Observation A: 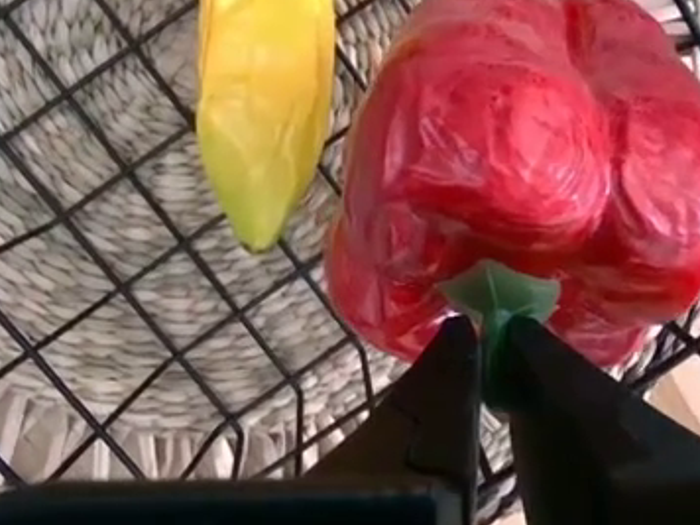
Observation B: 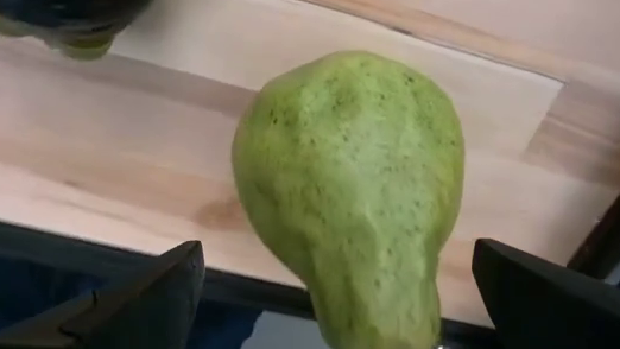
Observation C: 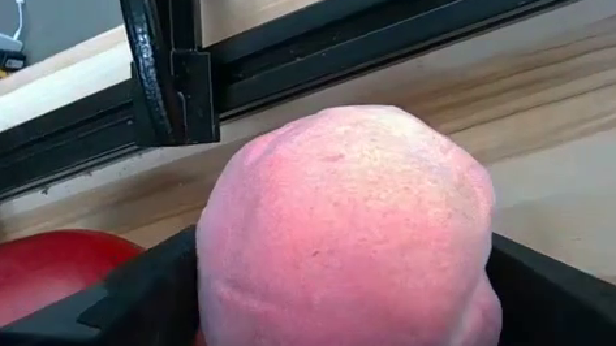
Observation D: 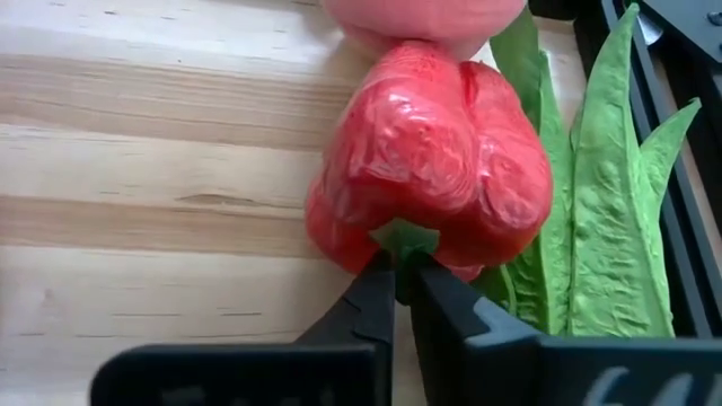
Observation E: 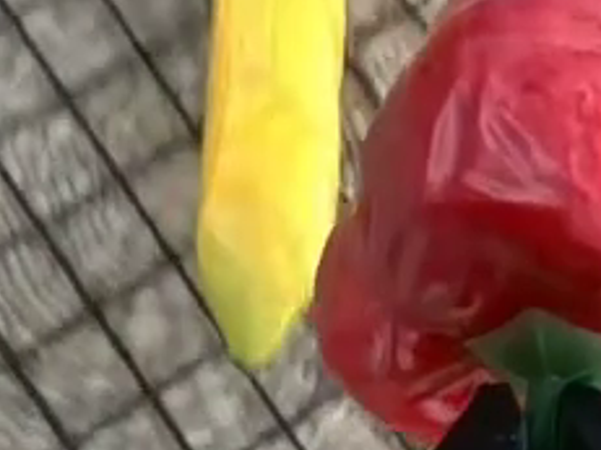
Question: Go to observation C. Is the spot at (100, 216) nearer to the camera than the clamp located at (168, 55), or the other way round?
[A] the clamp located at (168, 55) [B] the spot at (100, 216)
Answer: A

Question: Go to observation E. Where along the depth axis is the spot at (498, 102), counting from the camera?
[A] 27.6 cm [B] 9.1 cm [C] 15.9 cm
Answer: B

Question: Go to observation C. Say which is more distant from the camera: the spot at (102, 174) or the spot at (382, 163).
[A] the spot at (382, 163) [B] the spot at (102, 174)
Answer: B

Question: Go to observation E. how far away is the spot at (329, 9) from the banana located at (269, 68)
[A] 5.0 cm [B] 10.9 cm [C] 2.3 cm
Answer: C

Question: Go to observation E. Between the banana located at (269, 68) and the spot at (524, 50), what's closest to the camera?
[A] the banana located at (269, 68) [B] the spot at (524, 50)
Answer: B

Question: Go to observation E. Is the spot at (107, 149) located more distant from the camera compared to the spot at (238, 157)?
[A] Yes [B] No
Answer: A

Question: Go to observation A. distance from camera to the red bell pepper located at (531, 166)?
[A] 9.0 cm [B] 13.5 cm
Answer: A

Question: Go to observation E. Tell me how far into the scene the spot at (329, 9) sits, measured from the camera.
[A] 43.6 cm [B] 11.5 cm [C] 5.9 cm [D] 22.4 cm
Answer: D

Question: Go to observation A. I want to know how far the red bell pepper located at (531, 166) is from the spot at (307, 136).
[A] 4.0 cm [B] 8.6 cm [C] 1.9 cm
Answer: B

